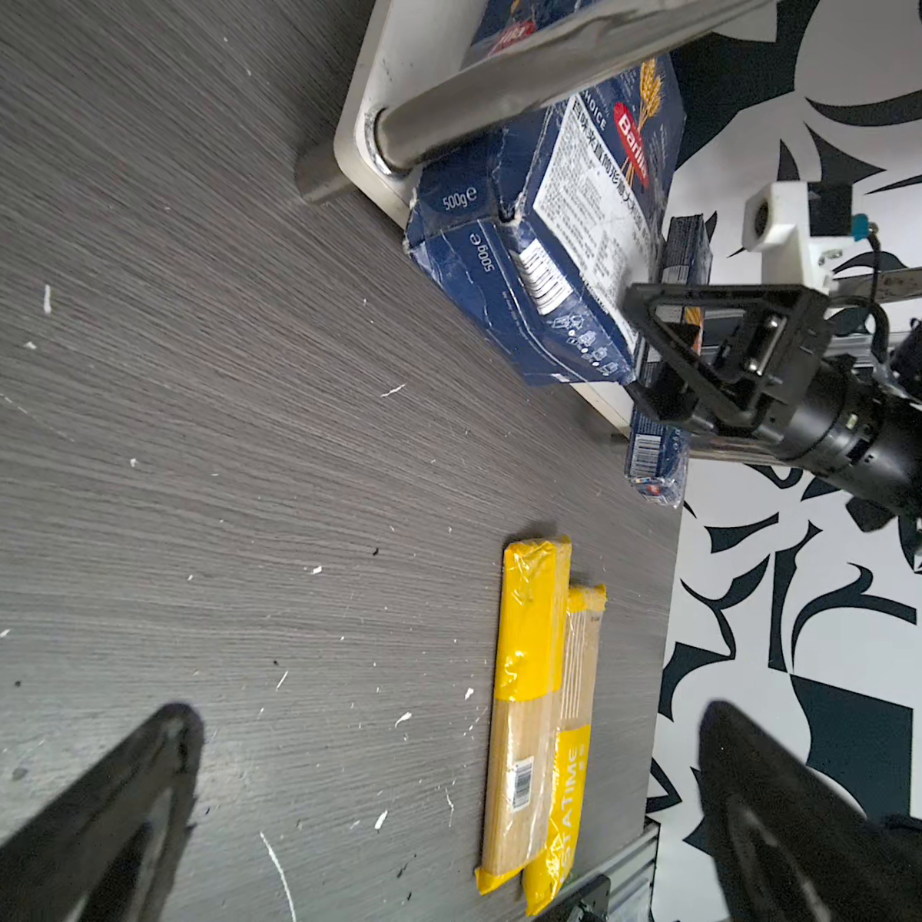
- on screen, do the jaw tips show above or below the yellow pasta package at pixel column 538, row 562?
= below
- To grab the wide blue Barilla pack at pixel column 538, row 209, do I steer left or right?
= right
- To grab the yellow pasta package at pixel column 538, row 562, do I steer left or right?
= right
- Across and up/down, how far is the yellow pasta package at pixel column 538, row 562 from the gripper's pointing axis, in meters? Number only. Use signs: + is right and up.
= [0.089, -0.203]
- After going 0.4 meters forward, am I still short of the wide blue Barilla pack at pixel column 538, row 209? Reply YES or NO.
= NO
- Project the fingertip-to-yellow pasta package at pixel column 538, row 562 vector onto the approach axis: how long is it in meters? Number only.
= 0.297
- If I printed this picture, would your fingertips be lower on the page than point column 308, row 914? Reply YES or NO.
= NO
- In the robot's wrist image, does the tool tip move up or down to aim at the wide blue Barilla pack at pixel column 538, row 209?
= up
